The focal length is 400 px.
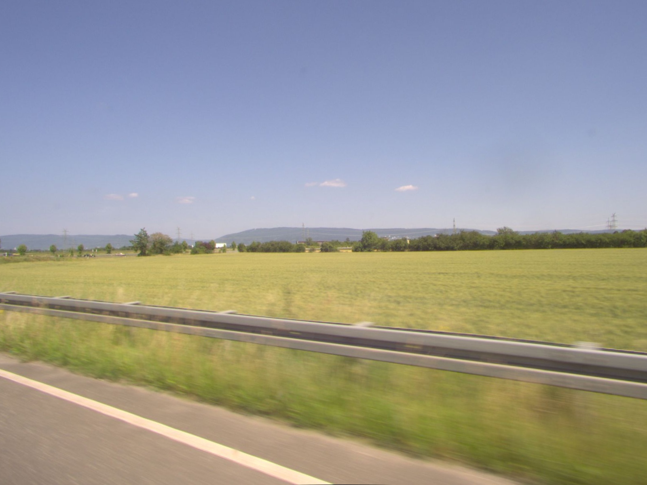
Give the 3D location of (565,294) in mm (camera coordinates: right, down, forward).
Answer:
(11336, 2341, 18088)

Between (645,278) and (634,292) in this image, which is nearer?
(634,292)

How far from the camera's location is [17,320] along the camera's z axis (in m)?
6.85

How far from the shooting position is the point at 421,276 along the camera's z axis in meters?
29.8

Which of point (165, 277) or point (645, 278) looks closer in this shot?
point (645, 278)

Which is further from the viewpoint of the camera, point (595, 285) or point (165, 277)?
point (165, 277)

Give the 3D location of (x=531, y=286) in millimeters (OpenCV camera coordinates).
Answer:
(11654, 2371, 21751)

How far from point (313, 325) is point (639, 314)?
442 inches

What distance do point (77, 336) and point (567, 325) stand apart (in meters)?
11.5

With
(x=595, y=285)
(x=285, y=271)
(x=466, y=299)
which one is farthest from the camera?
(x=285, y=271)

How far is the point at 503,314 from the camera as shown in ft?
44.5

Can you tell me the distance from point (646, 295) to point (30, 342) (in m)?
22.0

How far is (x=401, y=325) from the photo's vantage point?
11034 mm

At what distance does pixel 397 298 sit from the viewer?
727 inches

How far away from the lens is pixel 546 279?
26152 mm

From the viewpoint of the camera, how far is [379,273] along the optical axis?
34296 mm

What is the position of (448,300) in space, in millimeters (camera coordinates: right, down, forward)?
(5358, 2412, 16734)

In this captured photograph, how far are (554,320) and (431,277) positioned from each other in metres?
16.8

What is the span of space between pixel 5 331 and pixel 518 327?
11265 millimetres

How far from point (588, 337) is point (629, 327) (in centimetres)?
310

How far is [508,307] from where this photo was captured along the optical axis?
15.0 metres

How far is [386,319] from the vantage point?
1174cm

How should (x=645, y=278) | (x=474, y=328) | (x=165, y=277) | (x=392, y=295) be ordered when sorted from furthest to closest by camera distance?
(x=165, y=277)
(x=645, y=278)
(x=392, y=295)
(x=474, y=328)
